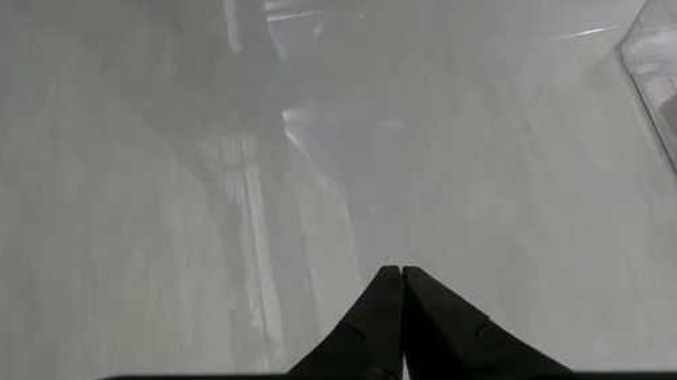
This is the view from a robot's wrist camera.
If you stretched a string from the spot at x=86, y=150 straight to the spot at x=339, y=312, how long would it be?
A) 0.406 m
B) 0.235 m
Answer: B
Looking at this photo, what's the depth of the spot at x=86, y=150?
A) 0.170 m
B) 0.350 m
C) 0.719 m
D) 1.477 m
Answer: B
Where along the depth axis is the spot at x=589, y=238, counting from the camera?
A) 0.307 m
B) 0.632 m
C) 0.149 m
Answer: A
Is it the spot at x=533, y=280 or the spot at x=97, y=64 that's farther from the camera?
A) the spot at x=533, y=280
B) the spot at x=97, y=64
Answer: B
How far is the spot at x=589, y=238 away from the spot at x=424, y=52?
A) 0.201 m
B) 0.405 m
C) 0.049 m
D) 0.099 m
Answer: A
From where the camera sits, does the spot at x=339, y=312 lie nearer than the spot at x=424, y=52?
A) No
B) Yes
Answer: B
